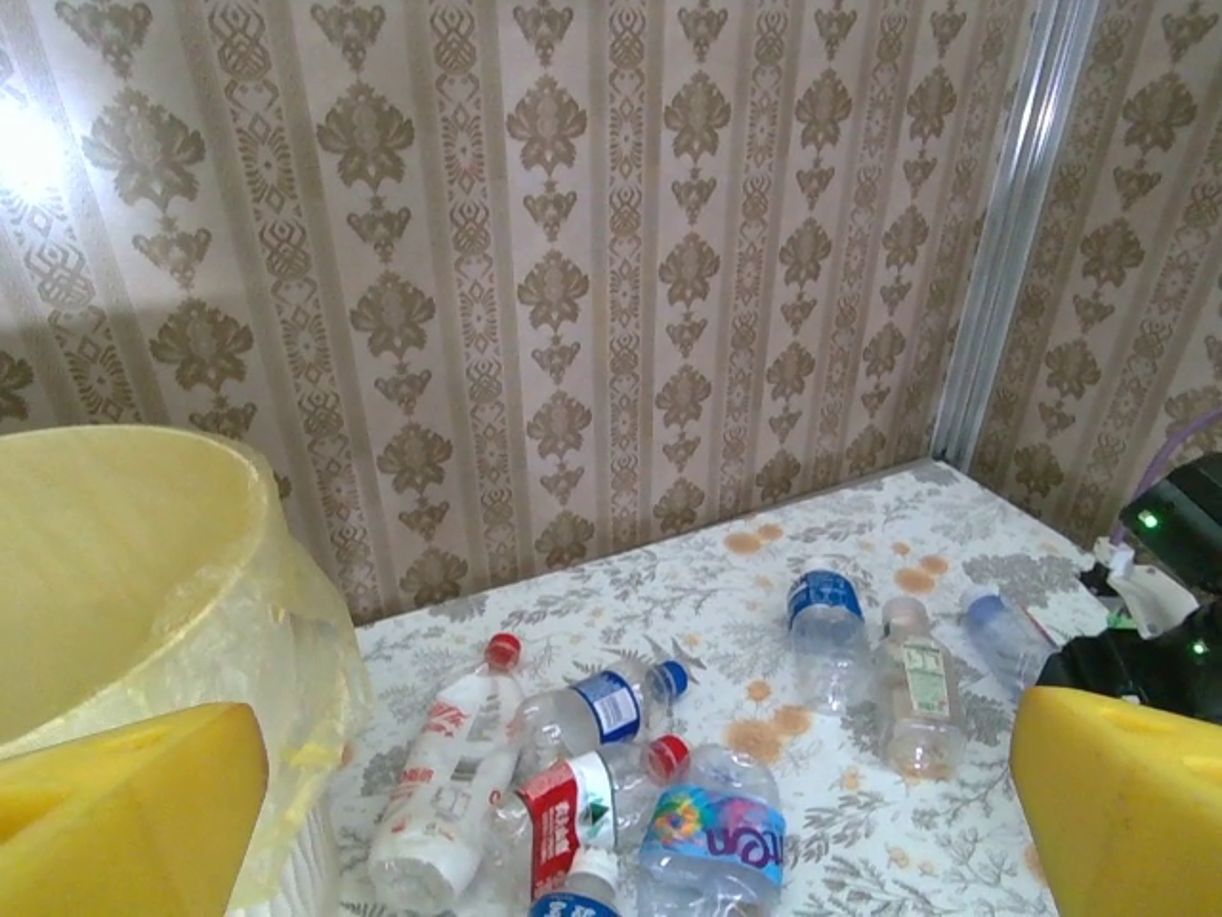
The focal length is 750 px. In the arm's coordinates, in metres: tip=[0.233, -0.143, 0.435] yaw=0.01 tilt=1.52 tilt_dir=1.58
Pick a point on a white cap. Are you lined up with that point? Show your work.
White cap: at (592, 860)
Spot straight below the gripper: below the image
Offset right in the image ≈ -0.018 m
Offset up in the image ≈ 0.222 m
Image right, in the arm's axes = (cos(yaw), sin(yaw)) = (cos(0.01), sin(0.01)) = (1.000, 0.010)
Image up, in the arm's axes = (-sin(yaw), cos(yaw)) = (-0.010, 1.000)
Move = offset right · image right + offset up · image up = -0.018 · (1.000, 0.010) + 0.222 · (-0.010, 1.000) = (-0.020, 0.222) m
Goal = tip + move = (0.233, -0.143) + (-0.020, 0.222) = (0.213, 0.079) m
Distance to move = √((-0.020)² + 0.222²) = 0.223 m
Lined up (within 0.02 m)? 0.223 ≥ 0.02, so no
